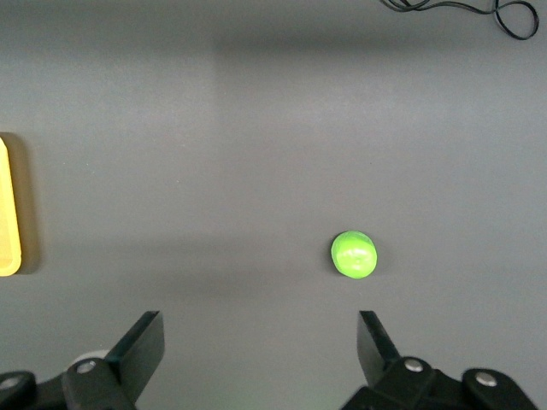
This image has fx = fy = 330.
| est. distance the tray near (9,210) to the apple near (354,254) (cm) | 60.6 |
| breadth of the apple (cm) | 7.5 |
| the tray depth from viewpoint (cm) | 58.3 |
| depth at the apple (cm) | 53.2 |
